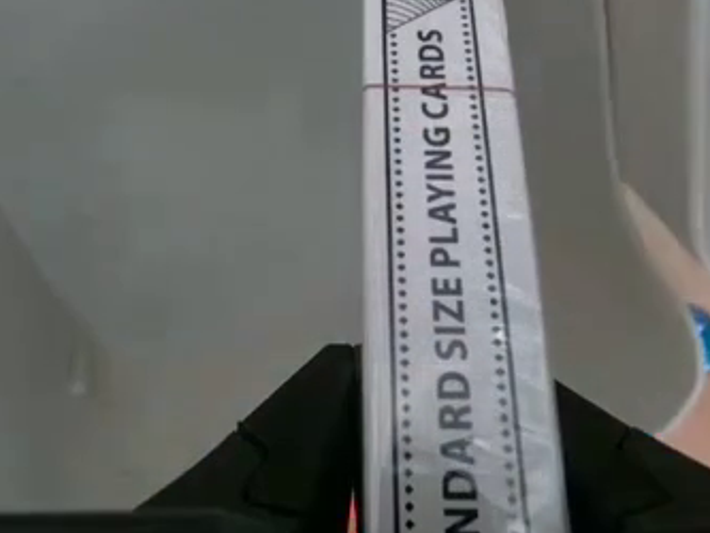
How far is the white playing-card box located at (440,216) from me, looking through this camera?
The white playing-card box located at (440,216) is at a depth of 7.5 centimeters.
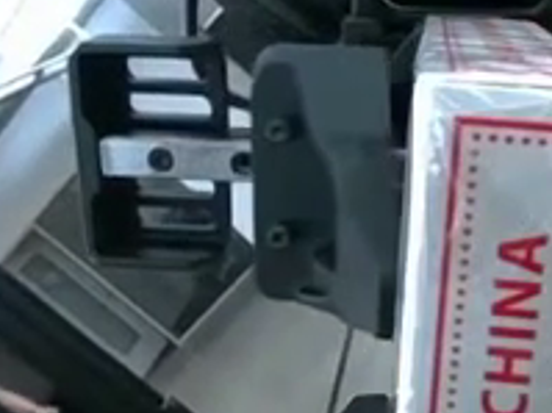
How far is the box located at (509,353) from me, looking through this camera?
The box located at (509,353) is at a depth of 7.5 centimeters.
